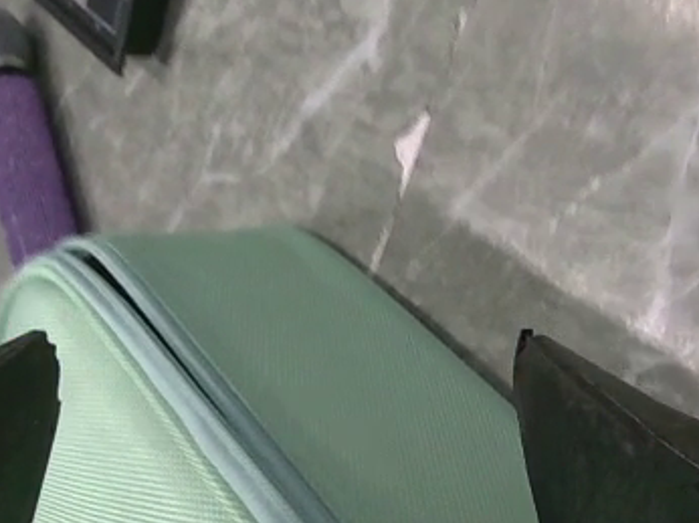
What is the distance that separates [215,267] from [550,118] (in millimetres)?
106

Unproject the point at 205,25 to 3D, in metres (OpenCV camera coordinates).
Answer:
(-0.062, -0.101, 0.337)

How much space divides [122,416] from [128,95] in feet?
0.78

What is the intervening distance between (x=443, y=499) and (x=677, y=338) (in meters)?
0.07

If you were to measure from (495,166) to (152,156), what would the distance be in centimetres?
20.1

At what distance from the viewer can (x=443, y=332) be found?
0.25m

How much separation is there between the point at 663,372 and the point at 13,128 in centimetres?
36.9

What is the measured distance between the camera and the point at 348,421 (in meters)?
0.20

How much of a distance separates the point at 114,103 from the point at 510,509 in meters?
0.30

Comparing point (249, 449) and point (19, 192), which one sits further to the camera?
point (19, 192)

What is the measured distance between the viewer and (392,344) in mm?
238

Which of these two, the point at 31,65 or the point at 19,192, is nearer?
the point at 19,192

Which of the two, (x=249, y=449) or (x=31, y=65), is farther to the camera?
(x=31, y=65)

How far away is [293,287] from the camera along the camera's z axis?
24.7cm

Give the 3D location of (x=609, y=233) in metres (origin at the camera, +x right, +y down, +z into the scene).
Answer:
(0.066, -0.007, 0.205)

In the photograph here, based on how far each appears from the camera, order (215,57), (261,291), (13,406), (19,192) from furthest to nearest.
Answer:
(19,192) > (215,57) > (261,291) > (13,406)

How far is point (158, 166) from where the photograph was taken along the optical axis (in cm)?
37.3

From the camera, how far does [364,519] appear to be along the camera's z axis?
0.17m

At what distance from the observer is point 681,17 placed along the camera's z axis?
0.19 metres

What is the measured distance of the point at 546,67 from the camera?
0.21m

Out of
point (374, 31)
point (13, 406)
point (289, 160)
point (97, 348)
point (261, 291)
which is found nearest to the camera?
point (13, 406)

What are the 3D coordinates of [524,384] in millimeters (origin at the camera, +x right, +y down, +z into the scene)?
(32, 22, 146)

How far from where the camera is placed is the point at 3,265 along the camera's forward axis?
0.54 meters
